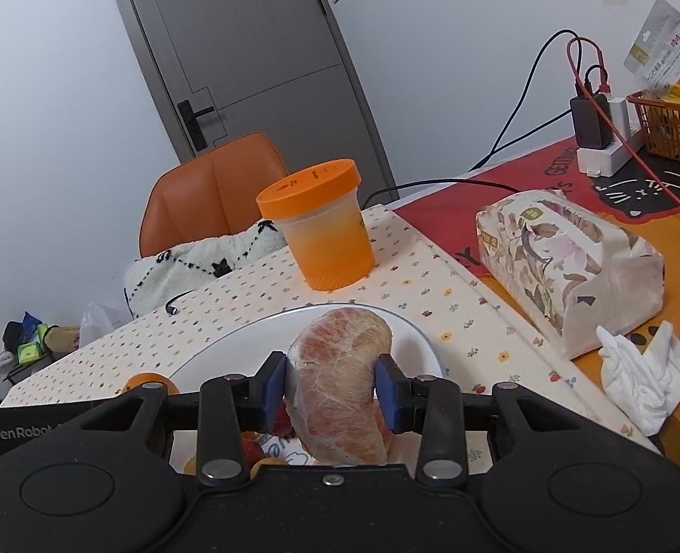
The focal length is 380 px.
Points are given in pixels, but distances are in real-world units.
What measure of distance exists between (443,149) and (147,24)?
1391 millimetres

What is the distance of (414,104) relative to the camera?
125.9 centimetres

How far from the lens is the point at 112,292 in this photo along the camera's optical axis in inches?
64.29

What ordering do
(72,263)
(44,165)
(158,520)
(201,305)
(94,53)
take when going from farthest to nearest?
(72,263) > (44,165) > (94,53) > (201,305) > (158,520)

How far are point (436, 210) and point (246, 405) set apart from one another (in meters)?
0.404

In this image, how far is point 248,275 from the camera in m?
0.491

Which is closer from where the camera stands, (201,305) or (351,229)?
(351,229)

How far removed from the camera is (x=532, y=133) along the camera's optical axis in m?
0.771

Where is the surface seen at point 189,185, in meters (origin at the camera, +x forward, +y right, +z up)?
(0.922, -0.397, 0.239)

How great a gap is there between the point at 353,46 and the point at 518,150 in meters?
1.017

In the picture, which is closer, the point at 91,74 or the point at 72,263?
the point at 91,74

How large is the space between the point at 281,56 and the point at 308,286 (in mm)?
1486

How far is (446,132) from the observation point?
3.821 feet

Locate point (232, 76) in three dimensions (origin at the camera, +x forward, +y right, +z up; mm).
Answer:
(1452, -476, 882)

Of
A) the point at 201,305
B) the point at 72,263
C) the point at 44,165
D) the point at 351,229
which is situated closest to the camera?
the point at 351,229

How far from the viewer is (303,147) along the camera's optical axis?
5.455ft

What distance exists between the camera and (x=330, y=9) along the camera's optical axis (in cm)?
143.1

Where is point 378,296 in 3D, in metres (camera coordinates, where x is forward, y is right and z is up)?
(0.335, 0.035, -0.018)

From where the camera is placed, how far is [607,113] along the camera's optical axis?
1.166 feet

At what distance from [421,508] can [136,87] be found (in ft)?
5.955

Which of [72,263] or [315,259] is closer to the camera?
[315,259]

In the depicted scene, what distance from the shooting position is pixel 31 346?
54.73 inches

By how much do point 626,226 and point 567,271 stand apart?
18.7cm
